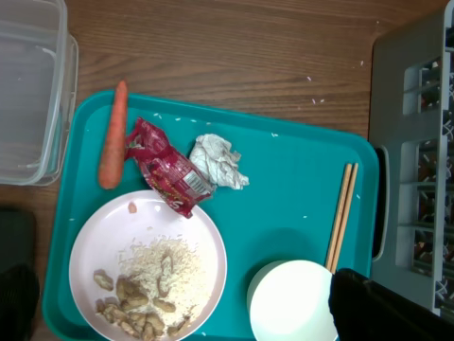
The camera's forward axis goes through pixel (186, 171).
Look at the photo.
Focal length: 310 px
With x right, y down, z forward as the camera axes, give the position of the white tissue relative to the gripper's fingertips in cm.

(3.4, -5.0, 26.9)

Determine the 3D coordinates of the red wrapper in the camera frame, defined as x right, y down, z forward, and express them in cm.

(-1.5, 0.5, 37.3)

